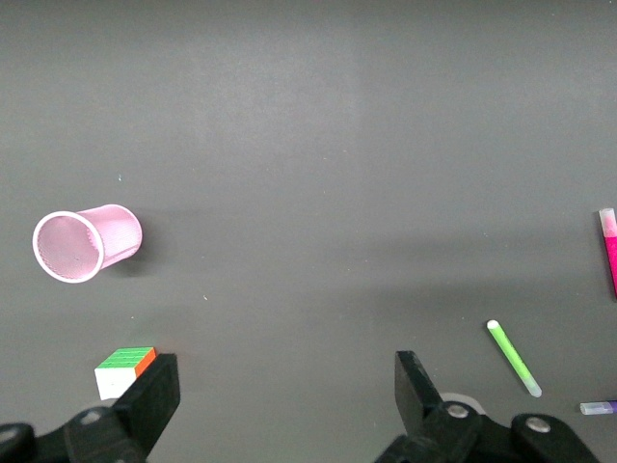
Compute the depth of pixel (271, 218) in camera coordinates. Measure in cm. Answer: About 51.7 cm.
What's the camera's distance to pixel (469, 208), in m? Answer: About 0.491 m.
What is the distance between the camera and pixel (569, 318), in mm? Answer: About 509 mm.
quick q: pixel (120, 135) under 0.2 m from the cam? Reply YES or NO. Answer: NO.
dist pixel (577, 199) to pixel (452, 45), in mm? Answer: About 253 mm.
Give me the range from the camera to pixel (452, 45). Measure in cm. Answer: About 45.4 cm.
